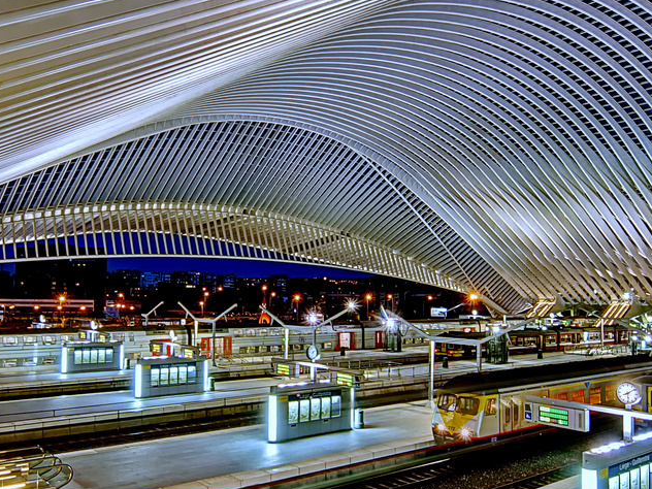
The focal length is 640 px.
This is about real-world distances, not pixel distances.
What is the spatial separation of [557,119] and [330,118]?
1354 centimetres

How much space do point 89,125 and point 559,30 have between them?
22.8 m

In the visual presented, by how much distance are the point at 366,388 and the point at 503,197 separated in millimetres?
21331

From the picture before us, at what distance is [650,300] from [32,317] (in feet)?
172

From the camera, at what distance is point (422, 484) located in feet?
50.1

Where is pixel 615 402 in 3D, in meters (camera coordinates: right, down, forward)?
(8.83, 4.93, 19.91)

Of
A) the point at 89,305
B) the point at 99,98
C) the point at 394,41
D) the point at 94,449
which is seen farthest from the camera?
the point at 89,305

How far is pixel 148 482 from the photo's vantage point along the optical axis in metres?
13.5

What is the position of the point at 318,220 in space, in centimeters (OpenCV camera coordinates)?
(-82, -191, 5474)

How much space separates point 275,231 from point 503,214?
790 inches

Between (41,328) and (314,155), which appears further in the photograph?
(314,155)

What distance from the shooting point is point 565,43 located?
31.8 meters

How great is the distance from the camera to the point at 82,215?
43.2 meters

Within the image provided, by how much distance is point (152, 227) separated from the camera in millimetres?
46981

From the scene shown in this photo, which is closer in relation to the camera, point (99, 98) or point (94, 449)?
point (99, 98)

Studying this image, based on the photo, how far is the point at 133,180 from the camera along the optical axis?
43865mm

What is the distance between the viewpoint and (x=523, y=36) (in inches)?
1257

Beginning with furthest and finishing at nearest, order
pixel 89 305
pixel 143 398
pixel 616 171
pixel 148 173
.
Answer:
pixel 89 305 → pixel 148 173 → pixel 616 171 → pixel 143 398

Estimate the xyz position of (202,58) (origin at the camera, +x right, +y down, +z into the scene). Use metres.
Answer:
(-2.29, -3.37, 11.81)

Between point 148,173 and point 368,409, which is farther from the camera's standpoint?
point 148,173

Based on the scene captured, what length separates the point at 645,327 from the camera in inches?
1501

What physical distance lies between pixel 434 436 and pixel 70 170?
31694 millimetres

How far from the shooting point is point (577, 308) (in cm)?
4765
